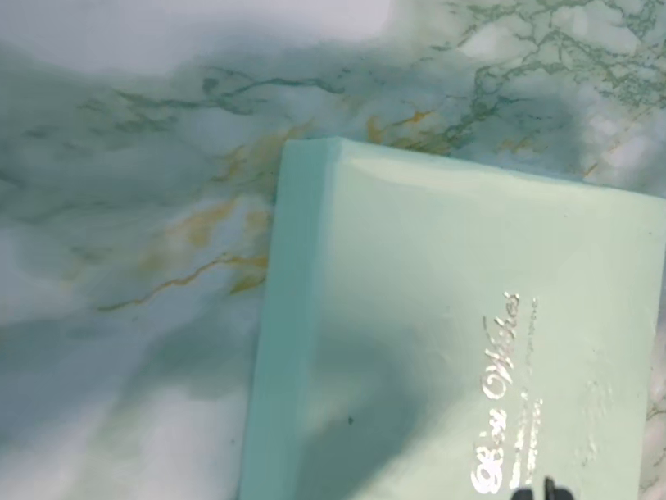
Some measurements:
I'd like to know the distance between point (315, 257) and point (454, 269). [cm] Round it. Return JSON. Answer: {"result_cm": 3}
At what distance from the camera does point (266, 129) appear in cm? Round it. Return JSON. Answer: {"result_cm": 13}
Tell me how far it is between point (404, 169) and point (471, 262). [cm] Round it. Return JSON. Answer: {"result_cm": 2}
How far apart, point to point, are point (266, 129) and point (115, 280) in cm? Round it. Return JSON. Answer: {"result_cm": 4}
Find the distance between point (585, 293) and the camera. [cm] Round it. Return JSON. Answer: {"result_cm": 12}
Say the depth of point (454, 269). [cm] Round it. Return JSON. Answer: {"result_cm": 11}
